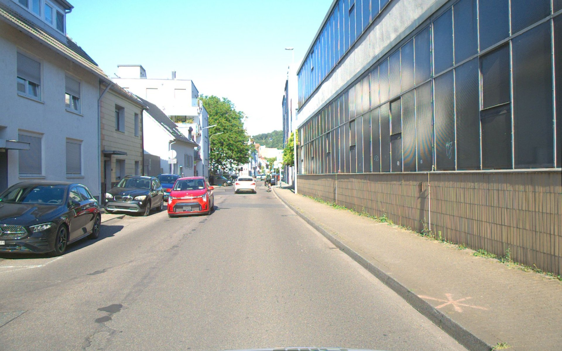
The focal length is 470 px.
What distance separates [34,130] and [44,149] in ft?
3.38

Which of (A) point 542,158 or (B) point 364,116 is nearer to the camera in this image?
(A) point 542,158

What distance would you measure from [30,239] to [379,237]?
7105 mm

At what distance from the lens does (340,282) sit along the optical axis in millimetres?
6754

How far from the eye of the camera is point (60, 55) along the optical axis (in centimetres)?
1968

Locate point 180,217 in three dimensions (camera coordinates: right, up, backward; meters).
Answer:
(-3.93, -1.60, -17.66)

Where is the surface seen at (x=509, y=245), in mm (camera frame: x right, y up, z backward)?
(3397, -1060, -7164)

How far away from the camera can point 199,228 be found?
13.6 m

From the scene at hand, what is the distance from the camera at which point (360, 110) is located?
54.7 ft

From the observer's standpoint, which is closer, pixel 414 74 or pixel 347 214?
pixel 414 74

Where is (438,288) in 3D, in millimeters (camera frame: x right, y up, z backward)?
(1868, -1347, -5764)

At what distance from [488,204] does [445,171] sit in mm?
1679

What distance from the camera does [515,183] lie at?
7.03 meters

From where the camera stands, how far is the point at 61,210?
9907 millimetres

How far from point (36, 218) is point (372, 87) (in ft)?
33.8

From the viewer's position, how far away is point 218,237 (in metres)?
11.6

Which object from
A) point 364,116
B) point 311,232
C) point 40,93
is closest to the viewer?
point 311,232

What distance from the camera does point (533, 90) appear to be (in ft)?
33.4

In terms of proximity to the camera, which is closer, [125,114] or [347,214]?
[347,214]

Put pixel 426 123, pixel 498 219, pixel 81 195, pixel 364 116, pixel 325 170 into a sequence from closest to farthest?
1. pixel 498 219
2. pixel 426 123
3. pixel 81 195
4. pixel 364 116
5. pixel 325 170

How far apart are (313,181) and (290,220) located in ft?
34.7

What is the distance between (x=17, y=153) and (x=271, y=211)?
10.1 m

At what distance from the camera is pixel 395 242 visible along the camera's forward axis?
9714 millimetres
